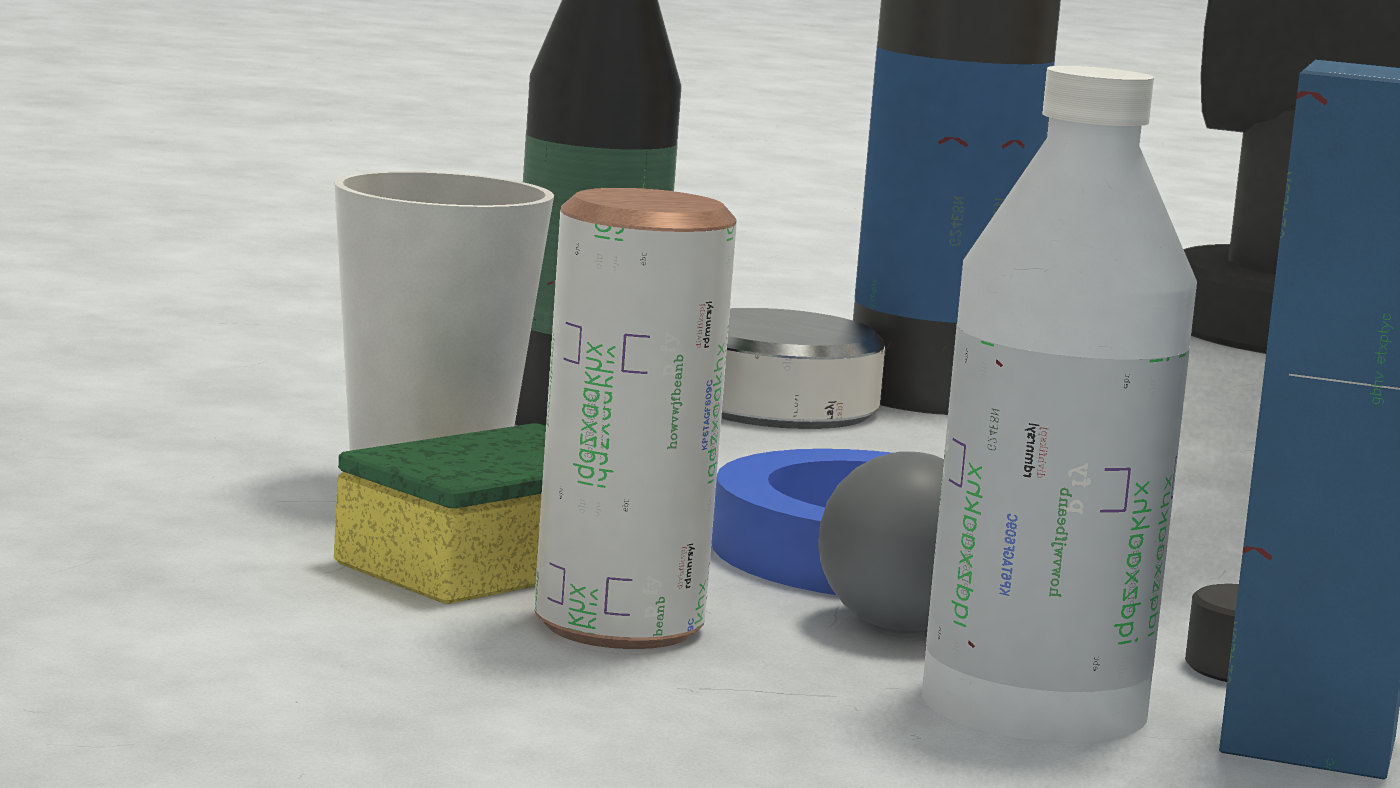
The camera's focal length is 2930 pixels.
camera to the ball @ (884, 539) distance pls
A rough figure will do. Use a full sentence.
The image puts the ball @ (884, 539) at a depth of 0.90 m.
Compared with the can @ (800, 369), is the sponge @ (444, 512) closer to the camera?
yep
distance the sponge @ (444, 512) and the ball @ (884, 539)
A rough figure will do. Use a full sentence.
In the real scene, the sponge @ (444, 512) and the ball @ (884, 539) are separated by 0.14 m, point to point.
